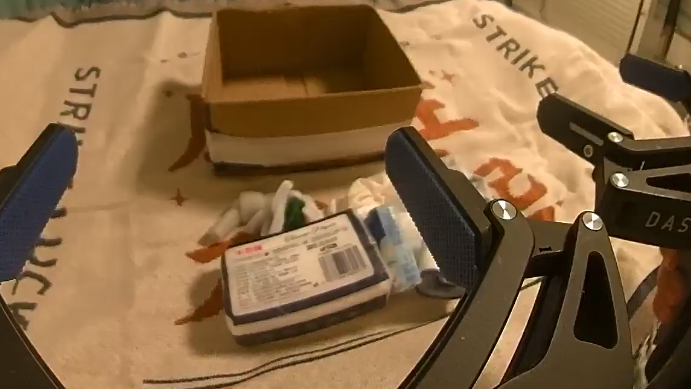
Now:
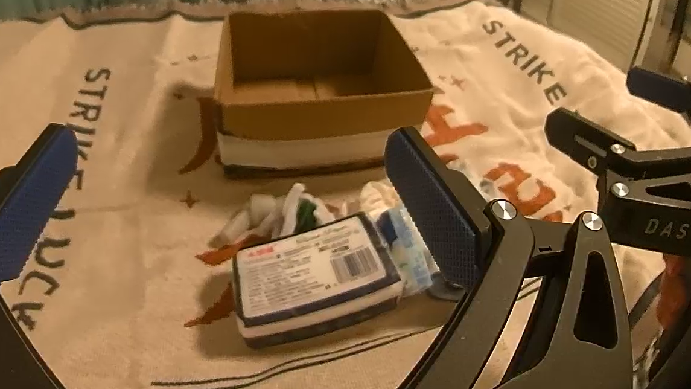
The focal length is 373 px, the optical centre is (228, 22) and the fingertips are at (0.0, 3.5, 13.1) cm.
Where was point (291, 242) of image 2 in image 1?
[280, 240]
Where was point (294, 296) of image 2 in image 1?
[283, 294]
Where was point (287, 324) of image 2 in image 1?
[276, 321]
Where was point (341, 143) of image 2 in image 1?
[330, 140]
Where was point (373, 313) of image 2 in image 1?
[362, 311]
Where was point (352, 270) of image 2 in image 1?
[340, 268]
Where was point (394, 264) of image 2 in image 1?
[382, 262]
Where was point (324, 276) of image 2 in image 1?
[312, 274]
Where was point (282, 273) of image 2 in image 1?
[270, 271]
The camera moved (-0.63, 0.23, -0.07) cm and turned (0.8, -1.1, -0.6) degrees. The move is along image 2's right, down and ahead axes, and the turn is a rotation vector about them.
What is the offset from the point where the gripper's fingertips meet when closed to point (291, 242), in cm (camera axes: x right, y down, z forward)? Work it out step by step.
Same point in image 1: (280, 240)
Lens distortion: too large to triangulate
Depth by eye: about 24.5 cm
Right of the camera: about 4.8 cm
Down from the camera: about 16.7 cm
From the fingertips = (right, down, depth) - fingertips = (4.8, 16.7, 24.5) - (0.0, 3.5, 13.1) = (4.8, 13.2, 11.4) cm
Between the fingers? no
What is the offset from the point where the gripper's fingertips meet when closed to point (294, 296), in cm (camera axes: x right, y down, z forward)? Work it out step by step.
Same point in image 1: (283, 294)
Lens distortion: too large to triangulate
Depth by eye: about 19.8 cm
Right of the camera: about 4.5 cm
Down from the camera: about 18.4 cm
From the fingertips = (right, down, depth) - fingertips = (4.5, 18.4, 19.8) - (0.0, 3.5, 13.1) = (4.5, 14.9, 6.7) cm
Between the fingers? no
